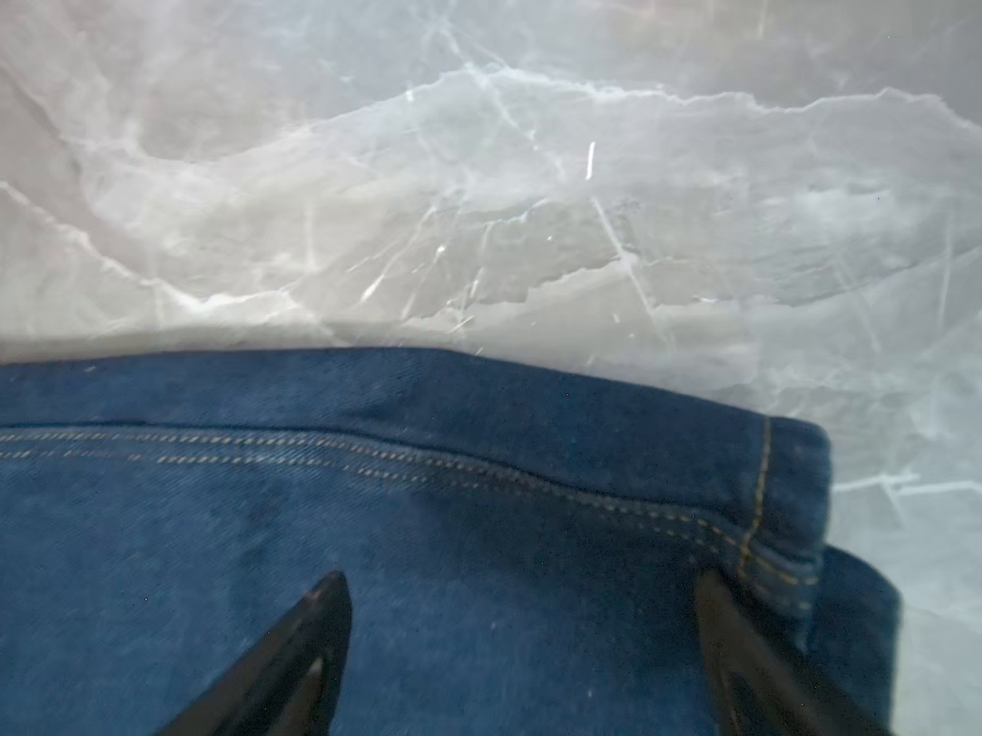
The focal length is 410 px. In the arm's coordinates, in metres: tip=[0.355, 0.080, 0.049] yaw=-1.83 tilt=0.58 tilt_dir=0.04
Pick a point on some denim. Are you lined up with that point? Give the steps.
Denim: pixel (518, 504)
Going straight down, the gripper lands at: (539, 540)
Offset right in the image ≈ -0.006 m
Offset up in the image ≈ 0.010 m
Image right, in the arm's axes = (cos(yaw), sin(yaw)) = (cos(-1.83), sin(-1.83)) = (-0.256, -0.967)
Image up, in the arm's axes = (-sin(yaw), cos(yaw)) = (0.967, -0.256)
Move = offset right × image right + offset up × image up = -0.006 × (-0.256, -0.967) + 0.010 × (0.967, -0.256) = (0.011, 0.003) m
New position = tip + move = (0.355, 0.080) + (0.011, 0.003) = (0.366, 0.083) m
Length of the move = √(0.011² + 0.003²) = 0.011 m
Lined up (within 0.02 m)? 0.011 < 0.02, so yes
